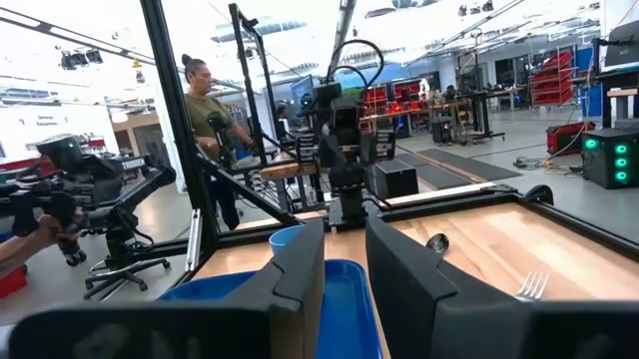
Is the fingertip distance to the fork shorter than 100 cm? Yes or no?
yes
